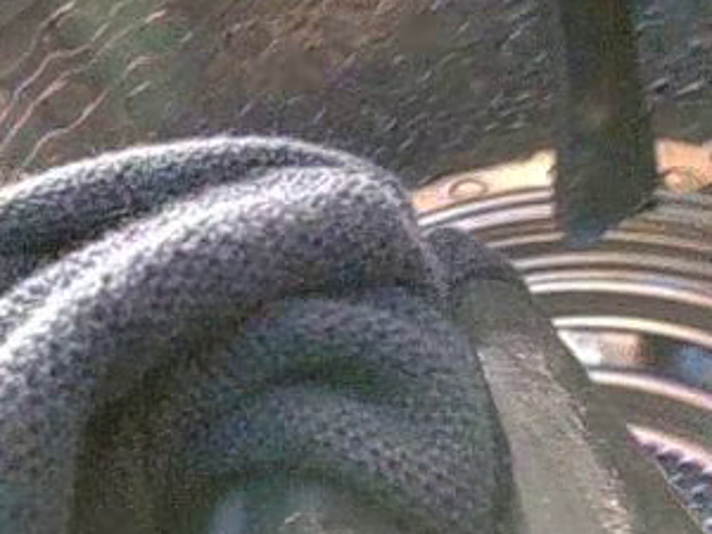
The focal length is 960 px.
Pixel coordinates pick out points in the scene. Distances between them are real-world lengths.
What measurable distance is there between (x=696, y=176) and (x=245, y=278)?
51.8 cm

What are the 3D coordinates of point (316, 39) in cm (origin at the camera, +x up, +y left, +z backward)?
(11.1, 2.0, -47.0)

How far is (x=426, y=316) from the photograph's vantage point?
0.066 meters

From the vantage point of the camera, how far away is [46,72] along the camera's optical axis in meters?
0.386

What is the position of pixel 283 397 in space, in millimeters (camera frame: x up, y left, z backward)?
(-8, 5, -61)

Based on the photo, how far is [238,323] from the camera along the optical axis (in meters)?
0.062

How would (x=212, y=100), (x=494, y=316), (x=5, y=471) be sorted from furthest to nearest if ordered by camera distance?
(x=212, y=100) > (x=494, y=316) > (x=5, y=471)

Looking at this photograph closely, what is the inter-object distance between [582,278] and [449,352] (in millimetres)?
544

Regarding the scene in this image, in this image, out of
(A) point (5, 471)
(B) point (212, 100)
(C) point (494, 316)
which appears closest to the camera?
(A) point (5, 471)

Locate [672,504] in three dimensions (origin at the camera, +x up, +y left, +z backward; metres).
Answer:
(-0.015, -0.020, -0.063)

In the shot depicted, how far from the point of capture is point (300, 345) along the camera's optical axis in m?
0.061

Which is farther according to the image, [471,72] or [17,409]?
[471,72]

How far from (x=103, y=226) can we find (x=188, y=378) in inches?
0.53

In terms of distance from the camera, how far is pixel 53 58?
0.383 metres

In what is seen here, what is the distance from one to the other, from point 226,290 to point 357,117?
18.33 inches

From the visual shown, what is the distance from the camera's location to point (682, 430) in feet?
1.958

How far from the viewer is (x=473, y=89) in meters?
0.506

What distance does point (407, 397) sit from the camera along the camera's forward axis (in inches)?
2.43

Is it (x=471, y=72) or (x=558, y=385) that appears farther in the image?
(x=471, y=72)

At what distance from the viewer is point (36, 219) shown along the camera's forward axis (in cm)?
6.6

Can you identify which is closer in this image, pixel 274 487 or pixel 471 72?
pixel 274 487
